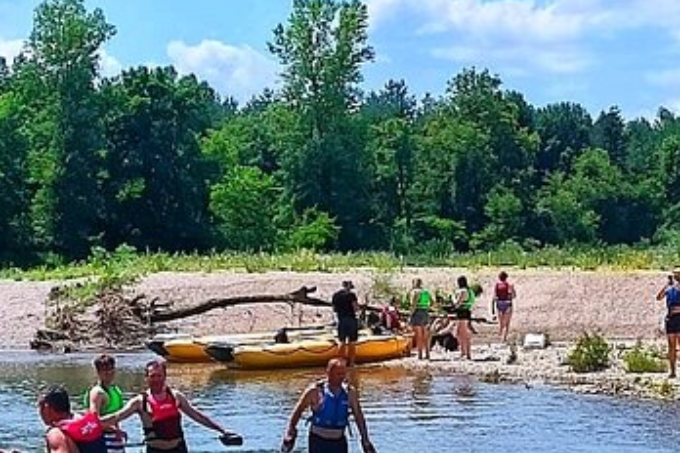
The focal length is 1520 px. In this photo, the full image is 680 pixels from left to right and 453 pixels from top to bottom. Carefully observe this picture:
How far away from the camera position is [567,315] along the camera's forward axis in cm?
4386

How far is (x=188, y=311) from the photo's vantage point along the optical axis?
43824mm

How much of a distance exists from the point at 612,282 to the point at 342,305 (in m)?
16.6

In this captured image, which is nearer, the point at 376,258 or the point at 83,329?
the point at 83,329

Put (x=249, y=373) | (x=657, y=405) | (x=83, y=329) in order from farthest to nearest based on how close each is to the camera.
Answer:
(x=83, y=329), (x=249, y=373), (x=657, y=405)

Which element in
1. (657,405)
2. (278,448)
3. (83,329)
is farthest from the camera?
(83,329)

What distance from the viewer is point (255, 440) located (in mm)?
23147

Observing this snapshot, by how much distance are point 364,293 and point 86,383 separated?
14.7 m

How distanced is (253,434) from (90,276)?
101 ft

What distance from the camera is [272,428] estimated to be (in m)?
24.5

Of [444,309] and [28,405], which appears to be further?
[444,309]

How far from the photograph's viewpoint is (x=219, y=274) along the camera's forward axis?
5219cm

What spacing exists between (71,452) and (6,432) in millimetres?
12594

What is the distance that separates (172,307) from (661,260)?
15.7 metres

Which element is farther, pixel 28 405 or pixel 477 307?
pixel 477 307

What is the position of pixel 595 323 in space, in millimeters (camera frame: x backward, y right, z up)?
(-42914, 7240, -2754)

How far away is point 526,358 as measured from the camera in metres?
34.0

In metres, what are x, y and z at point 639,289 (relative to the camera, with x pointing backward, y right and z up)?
(-44.72, 8.90, -1.89)

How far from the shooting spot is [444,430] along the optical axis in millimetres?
23785

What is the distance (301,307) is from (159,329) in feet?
13.9

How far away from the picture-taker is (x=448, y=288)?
47.5 meters

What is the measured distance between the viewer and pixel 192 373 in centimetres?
3408

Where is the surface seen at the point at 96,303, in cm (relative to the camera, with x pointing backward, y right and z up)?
(-4502, -707, -224)
